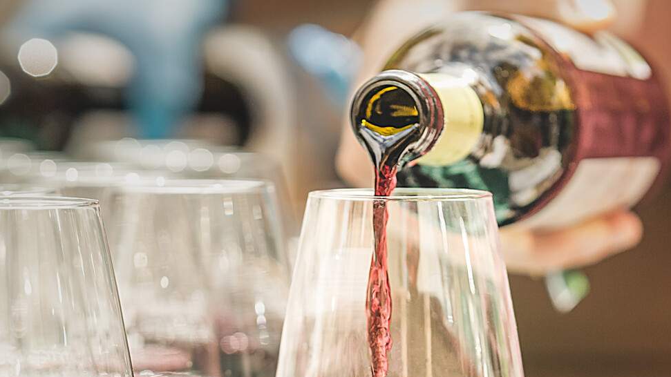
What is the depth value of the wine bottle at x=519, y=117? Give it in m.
~0.897 meters

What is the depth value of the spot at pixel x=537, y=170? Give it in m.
~0.917 meters

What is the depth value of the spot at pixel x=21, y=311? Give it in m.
~0.699 meters

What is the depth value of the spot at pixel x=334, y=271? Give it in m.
~0.729 meters

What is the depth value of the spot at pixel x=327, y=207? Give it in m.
~0.731 meters

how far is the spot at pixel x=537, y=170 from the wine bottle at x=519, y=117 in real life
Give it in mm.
~28 millimeters

